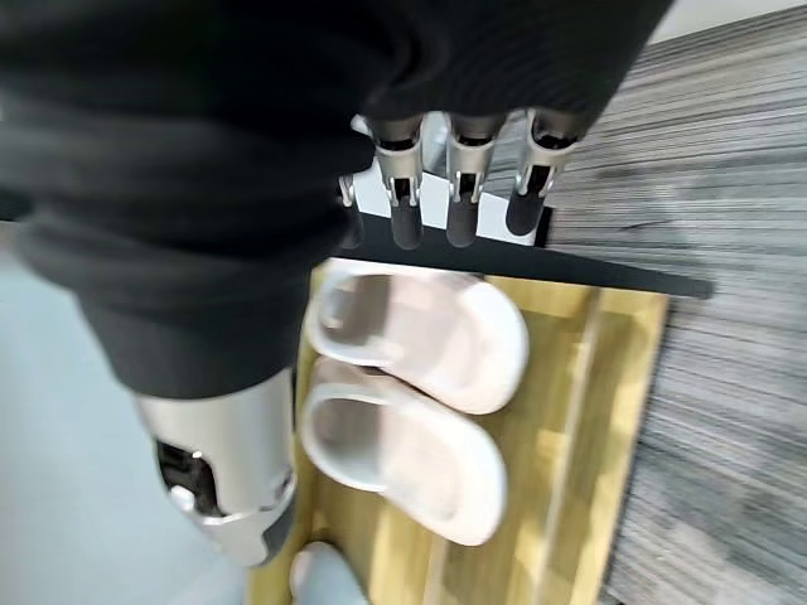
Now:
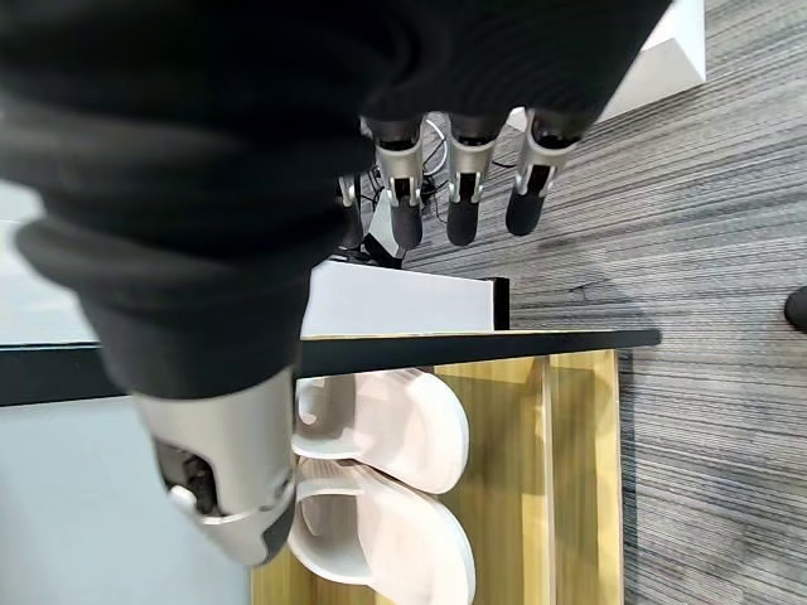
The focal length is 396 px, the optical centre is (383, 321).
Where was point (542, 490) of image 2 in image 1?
[563, 428]
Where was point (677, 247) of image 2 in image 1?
[760, 192]
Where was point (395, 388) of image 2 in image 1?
[441, 297]
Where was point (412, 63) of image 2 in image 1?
on the gripper
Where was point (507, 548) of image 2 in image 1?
[513, 477]
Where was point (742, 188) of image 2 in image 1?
out of view
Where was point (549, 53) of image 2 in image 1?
on the gripper
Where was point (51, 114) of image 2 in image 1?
on the gripper
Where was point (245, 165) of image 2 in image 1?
on the gripper
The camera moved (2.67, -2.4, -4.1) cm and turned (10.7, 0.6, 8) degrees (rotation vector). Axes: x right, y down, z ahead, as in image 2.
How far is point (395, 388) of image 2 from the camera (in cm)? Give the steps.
Match in image 1: (441, 297)
Lens distortion: small
Corrected for the turn = (441, 297) rotated by (-10.7, -0.6, -8) degrees = (438, 363)
Disparity in x = 438 - 395 = 43 px
Pixels from centre = 438 - 383 = 55 px
Depth = (focal length * move right - pixels from centre * move ahead) / disparity = (396 * 2.67 - 55 * (-4.1)) / 43 = (1057.32 - (-225.5)) / 43 = 1282.82 / 43 = 29.8 cm
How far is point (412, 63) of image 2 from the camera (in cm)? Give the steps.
Match in image 1: it moves with the camera, so can't triangulate
Depth by eye ≈ 5.9 cm
